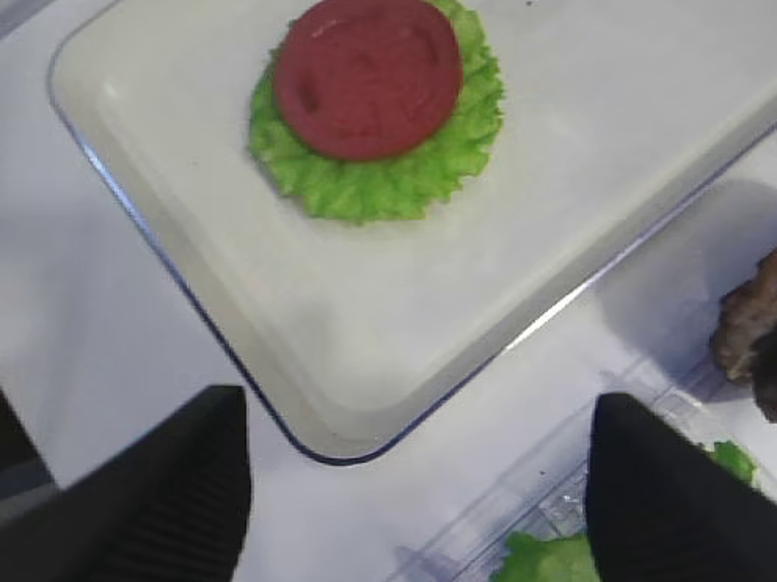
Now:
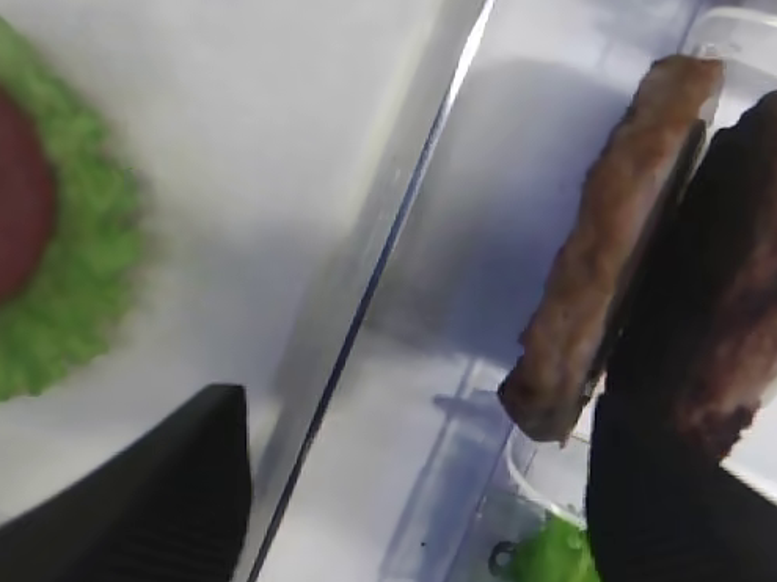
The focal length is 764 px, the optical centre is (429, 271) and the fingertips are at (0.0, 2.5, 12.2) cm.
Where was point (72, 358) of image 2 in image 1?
[398, 214]
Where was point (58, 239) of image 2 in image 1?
[433, 143]
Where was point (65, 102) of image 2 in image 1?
[487, 71]
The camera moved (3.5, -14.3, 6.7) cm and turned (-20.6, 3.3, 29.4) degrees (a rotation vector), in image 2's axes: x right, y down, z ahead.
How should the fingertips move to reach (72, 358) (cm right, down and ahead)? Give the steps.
Match in image 1: (398, 214)
Lens distortion: small
With the camera's turn undone = (398, 214) rotated by (20.6, -3.3, -29.4) degrees = (250, -33)
Parallax in y = -33 − 358 = -391 px
Pixels from centre = -33 − 271 = -304 px
Depth = (focal length × move down − pixels from centre × move ahead) / parallax = (764 × (-14.3) − (-304) × 6.7) / (-391) = (-10925.2 − (-2036.8)) / (-391) = -8888.4 / (-391) = 22.7 cm
Right of the camera = (x − centre x) × depth / focal length = (72 − 429) × 22.7 / 764 = -10.6 cm
Down from the camera = (y − centre y) × depth / focal length = (358 − 271) × 22.7 / 764 = 2.6 cm
Offset = (right, down, depth) − fingertips = (-10.6, 2.6, 22.7) − (0.0, 2.5, 12.2) = (-10.6, 0.1, 10.5) cm
Between the fingers? no
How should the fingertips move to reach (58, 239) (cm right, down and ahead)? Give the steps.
Match in image 1: (433, 143)
Lens distortion: small
With the camera's turn undone = (433, 143) rotated by (20.6, -3.3, -29.4) degrees = (240, -130)
Parallax in y = -130 − 239 = -369 px
Pixels from centre = -130 − 271 = -401 px
Depth = (focal length × move down − pixels from centre × move ahead) / parallax = (764 × (-14.3) − (-401) × 6.7) / (-369) = (-10925.2 − (-2686.7)) / (-369) = -8238.5 / (-369) = 22.3 cm
Right of the camera = (x − centre x) × depth / focal length = (58 − 429) × 22.3 / 764 = -10.8 cm
Down from the camera = (y − centre y) × depth / focal length = (239 − 271) × 22.3 / 764 = -0.9 cm
Offset = (right, down, depth) − fingertips = (-10.8, -0.9, 22.3) − (0.0, 2.5, 12.2) = (-10.8, -3.4, 10.1) cm
Between the fingers? no
